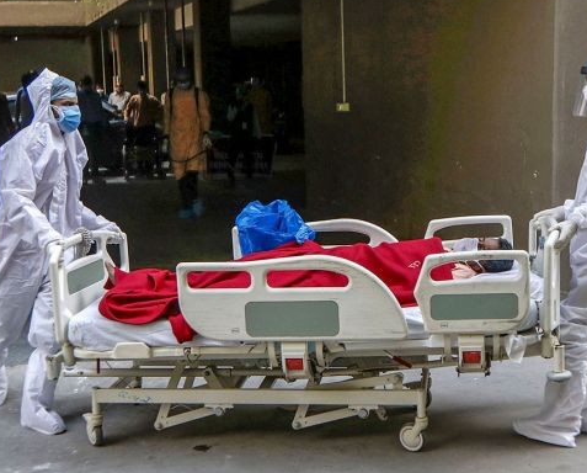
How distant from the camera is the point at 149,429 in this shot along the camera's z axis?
16.0 feet

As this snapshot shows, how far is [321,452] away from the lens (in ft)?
14.7

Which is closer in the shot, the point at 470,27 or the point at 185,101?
the point at 470,27

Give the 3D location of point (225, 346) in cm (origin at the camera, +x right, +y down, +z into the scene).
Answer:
(-29, 48, 423)

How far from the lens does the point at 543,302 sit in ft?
13.6

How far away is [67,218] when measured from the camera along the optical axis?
5.28 m

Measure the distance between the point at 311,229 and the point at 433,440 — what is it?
1.16 metres

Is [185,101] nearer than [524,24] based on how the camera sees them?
No

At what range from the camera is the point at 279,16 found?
1665 centimetres

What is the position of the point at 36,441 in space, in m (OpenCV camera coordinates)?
(-1.26, 1.00, 4.78)

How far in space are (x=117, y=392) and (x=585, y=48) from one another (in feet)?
13.0

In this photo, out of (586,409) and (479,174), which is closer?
(586,409)

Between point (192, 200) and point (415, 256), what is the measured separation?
24.4 ft

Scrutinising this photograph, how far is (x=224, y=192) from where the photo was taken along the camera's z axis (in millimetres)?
14138

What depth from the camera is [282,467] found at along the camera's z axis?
4.32 meters

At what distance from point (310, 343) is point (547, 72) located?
3.65 meters

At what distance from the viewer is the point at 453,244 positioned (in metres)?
4.92

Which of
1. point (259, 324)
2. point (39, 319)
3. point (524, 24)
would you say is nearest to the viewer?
point (259, 324)

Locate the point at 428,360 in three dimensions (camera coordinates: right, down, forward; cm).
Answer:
(63, 57, 454)

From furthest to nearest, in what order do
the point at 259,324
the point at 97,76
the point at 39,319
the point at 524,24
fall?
1. the point at 97,76
2. the point at 524,24
3. the point at 39,319
4. the point at 259,324

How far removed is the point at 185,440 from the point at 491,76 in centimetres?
420

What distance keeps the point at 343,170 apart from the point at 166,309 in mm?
6244

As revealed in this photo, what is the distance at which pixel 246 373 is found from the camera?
4573 millimetres
